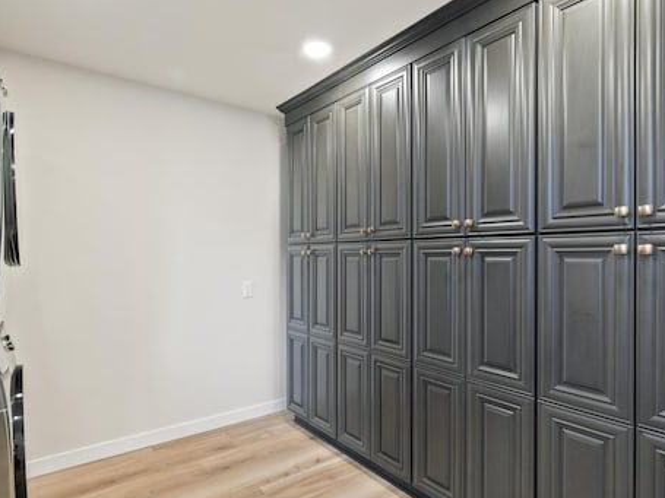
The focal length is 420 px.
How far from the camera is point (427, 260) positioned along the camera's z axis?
214 cm

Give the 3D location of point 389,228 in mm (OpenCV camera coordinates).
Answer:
(316, -111, 2354)

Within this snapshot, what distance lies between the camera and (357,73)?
8.45 feet

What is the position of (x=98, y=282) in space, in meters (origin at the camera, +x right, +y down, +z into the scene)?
(-1.51, 0.22, 2.66)

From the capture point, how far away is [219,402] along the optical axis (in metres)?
3.16

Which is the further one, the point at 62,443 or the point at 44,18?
the point at 62,443

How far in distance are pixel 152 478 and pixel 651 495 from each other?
2.43m

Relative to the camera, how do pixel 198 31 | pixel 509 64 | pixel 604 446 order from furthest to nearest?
pixel 198 31 → pixel 509 64 → pixel 604 446

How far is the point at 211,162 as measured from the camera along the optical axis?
3.16 m

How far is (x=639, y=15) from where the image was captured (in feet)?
4.67

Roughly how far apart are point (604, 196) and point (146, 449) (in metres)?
3.00

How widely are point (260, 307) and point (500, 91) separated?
235 centimetres

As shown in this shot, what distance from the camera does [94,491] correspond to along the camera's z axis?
7.48 feet

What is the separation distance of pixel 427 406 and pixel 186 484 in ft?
4.80

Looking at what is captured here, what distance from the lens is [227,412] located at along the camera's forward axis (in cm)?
319

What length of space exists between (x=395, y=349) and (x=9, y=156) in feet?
6.65

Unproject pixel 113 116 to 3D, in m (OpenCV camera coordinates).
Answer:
(-1.43, -0.86, 2.73)

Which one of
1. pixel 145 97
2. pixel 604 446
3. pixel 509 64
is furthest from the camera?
pixel 145 97

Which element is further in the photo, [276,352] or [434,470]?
[276,352]

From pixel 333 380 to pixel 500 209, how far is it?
5.21 feet

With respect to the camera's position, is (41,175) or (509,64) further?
(41,175)

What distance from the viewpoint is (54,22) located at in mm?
2090

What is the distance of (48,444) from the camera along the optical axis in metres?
2.47
